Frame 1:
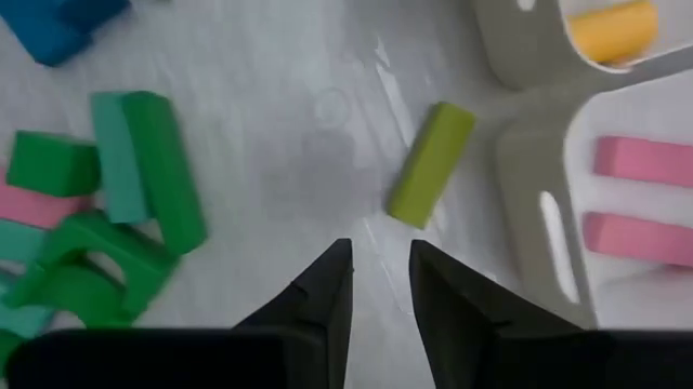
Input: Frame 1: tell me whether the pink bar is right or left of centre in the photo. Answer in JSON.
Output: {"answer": "right"}
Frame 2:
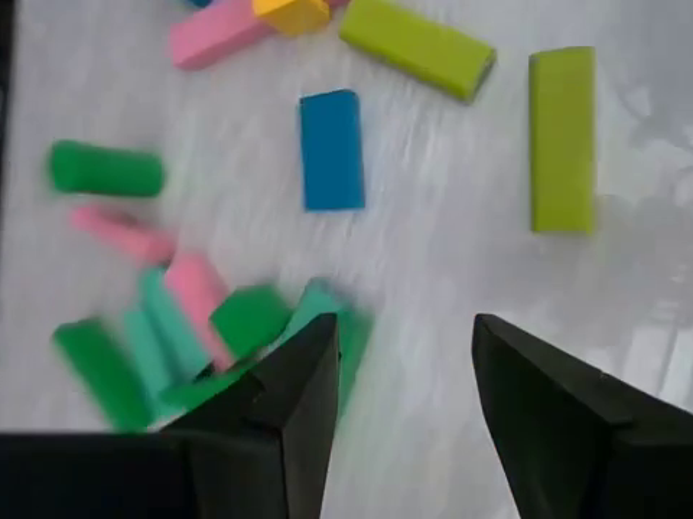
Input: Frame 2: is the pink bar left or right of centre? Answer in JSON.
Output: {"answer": "left"}
